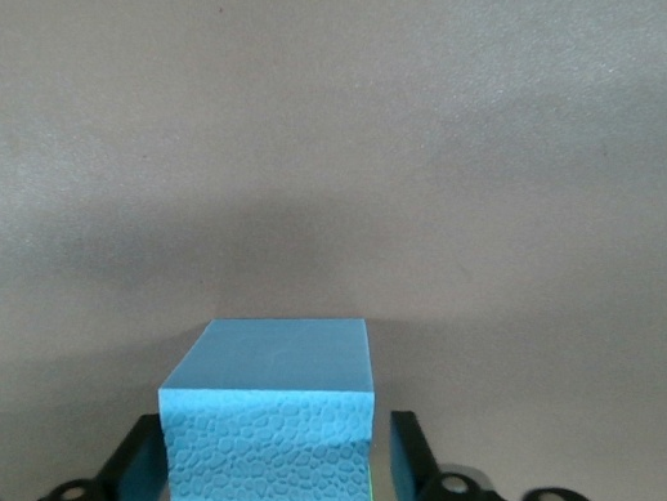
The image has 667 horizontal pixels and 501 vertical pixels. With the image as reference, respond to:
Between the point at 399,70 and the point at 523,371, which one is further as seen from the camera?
the point at 523,371

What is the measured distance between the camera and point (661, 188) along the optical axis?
0.591ft

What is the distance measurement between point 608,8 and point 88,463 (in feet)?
0.85

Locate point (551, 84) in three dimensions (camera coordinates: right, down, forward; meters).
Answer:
(0.075, -0.057, 0.174)

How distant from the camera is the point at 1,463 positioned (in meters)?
0.20

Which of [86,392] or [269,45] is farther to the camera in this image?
[86,392]

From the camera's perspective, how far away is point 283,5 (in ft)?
0.56

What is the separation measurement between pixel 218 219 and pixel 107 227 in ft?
0.14

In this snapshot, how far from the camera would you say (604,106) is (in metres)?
0.17

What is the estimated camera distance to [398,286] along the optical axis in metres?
0.19

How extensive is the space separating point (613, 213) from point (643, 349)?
5.4 cm

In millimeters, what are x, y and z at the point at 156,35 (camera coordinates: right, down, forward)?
(-62, -76, 171)

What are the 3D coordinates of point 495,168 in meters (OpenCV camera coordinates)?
(0.057, -0.029, 0.179)

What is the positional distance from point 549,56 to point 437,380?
123 mm

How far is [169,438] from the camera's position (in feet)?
0.43

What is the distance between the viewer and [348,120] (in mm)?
176

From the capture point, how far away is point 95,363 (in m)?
0.19

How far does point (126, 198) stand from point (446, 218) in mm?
118

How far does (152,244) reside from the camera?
0.18m
